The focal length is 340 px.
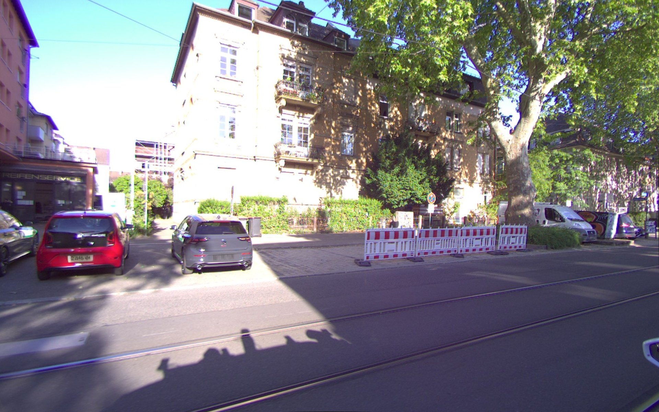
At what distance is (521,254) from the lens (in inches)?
525

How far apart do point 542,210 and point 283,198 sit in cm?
1503

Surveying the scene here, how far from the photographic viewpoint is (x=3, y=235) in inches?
268

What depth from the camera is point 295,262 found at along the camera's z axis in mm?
10185

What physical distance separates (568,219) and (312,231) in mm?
14358

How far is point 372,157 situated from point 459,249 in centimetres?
1423

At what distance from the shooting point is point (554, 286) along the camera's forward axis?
709cm

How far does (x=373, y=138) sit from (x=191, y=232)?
21158 millimetres

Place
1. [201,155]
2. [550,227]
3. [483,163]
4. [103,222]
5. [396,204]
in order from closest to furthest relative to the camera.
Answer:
[103,222] → [550,227] → [201,155] → [396,204] → [483,163]

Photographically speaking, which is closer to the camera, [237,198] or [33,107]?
[237,198]

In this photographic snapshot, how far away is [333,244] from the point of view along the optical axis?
15119 mm

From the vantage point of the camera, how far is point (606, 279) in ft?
26.3

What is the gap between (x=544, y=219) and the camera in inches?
766

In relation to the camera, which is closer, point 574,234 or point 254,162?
point 574,234

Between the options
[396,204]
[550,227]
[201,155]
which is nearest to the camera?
[550,227]

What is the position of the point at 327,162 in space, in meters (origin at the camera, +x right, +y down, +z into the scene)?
(-0.30, -3.24, 24.75)

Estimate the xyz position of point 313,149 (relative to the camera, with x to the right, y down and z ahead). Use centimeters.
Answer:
(-130, -404, 2417)

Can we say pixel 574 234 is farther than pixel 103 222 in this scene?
Yes

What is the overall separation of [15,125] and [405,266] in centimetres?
3406

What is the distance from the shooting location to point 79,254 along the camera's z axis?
24.9 ft

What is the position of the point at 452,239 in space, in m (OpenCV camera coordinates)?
(4.52, 1.12, 12.70)

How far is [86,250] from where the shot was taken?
7.54m

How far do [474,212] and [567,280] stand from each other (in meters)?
25.7
